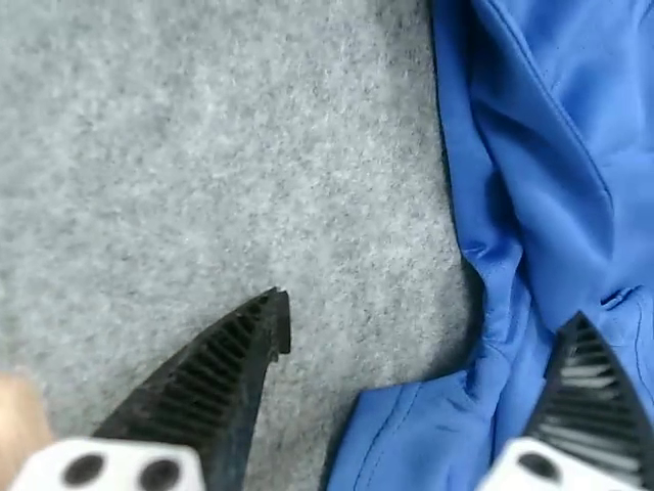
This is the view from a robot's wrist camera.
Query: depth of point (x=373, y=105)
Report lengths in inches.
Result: 5.3 inches
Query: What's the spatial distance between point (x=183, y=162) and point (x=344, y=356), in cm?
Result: 7.6 centimetres
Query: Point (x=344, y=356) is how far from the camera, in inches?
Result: 5.7 inches
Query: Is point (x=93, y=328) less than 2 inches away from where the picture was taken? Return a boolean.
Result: false
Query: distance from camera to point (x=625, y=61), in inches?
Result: 6.2 inches
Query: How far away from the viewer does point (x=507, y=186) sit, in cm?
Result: 14.4 centimetres
